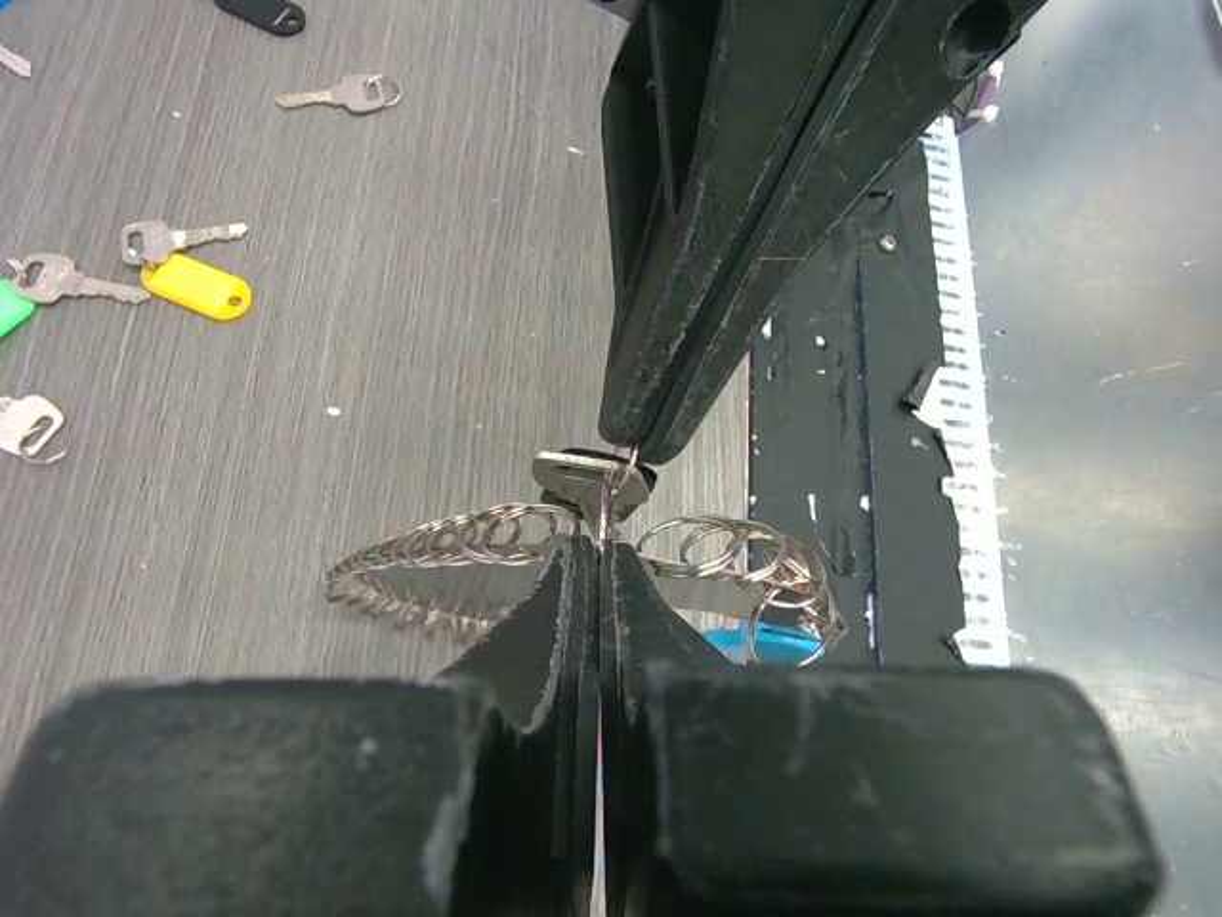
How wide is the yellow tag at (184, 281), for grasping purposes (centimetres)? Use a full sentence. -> The span of the yellow tag at (184, 281) from edge to edge is 2.2 centimetres.
